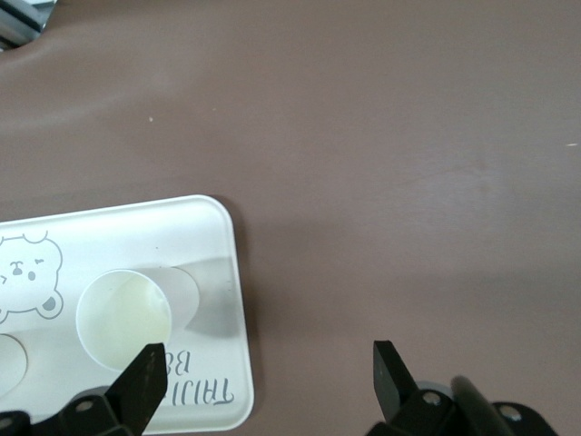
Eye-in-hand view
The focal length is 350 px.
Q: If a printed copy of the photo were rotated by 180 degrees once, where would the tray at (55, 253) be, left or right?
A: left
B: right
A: B
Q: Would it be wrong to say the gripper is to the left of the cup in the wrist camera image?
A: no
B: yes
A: B
